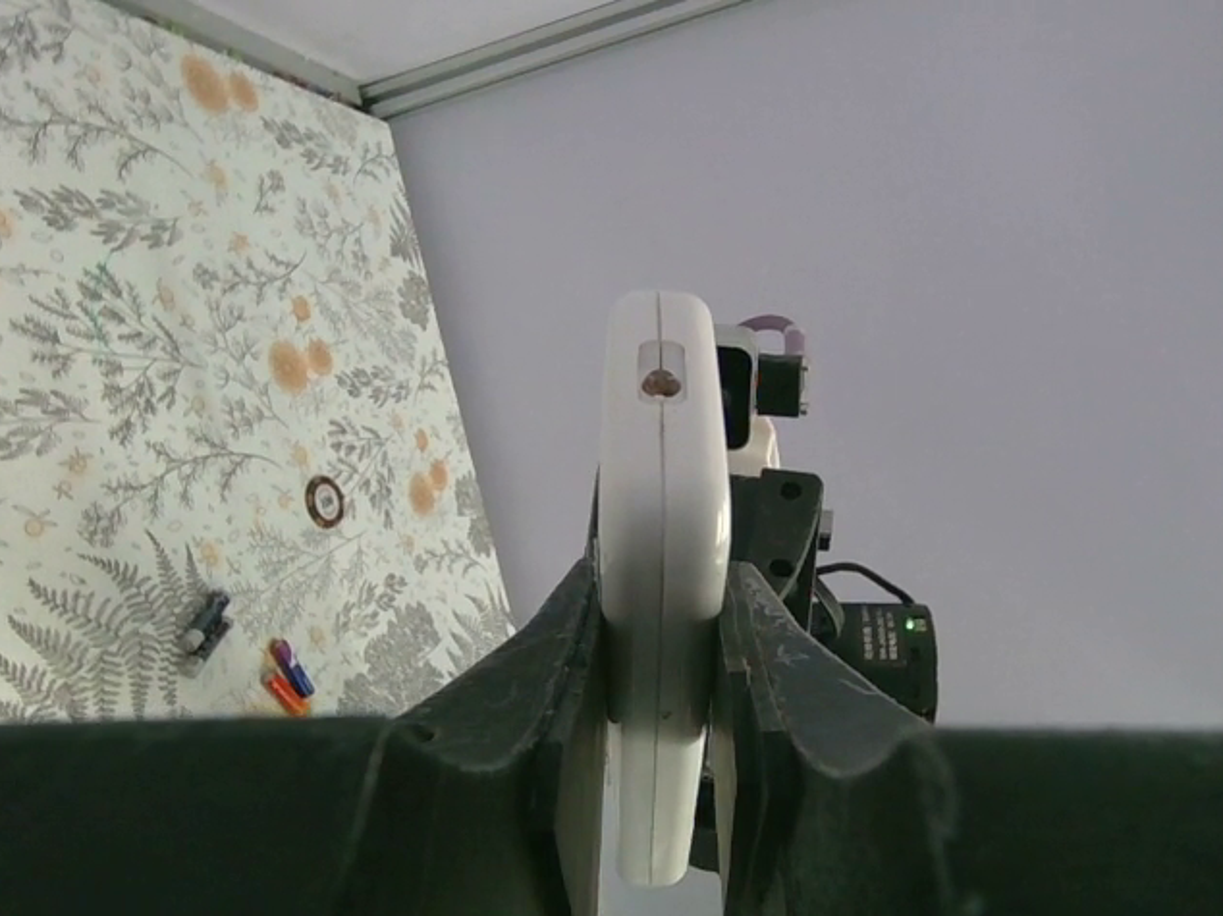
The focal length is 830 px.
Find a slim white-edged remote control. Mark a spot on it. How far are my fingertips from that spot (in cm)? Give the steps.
Where the fingertips would meet: pixel (672, 576), depth ≈ 14.9 cm
Slim white-edged remote control: pixel (660, 483), depth ≈ 10.7 cm
Ahead = object depth - fingertip depth = 10.7 - 14.9 = -4.2 cm
Right of the fingertips ≈ -0.1 cm
Down from the fingertips ≈ -1.7 cm
Distance = sqrt(ahead^2 + right^2 + down^2) = sqrt((-4.2)^2 + (-0.1)^2 + (-1.7)^2) = 4.5 cm
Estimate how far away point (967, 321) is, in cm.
76.5
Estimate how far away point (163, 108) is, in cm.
53.6
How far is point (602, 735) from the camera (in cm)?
12.0
